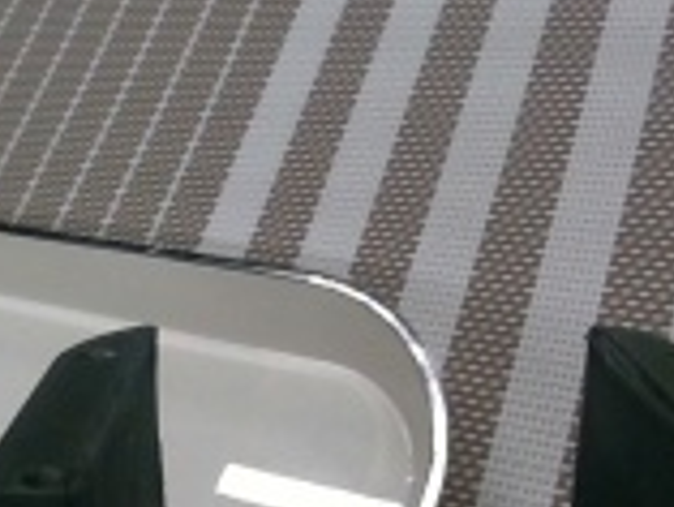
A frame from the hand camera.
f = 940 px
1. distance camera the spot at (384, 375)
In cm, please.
15.6
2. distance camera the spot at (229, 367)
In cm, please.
17.0
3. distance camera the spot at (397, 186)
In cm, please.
17.9
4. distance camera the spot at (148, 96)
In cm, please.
21.6
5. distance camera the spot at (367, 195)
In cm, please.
18.0
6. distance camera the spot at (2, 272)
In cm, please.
19.4
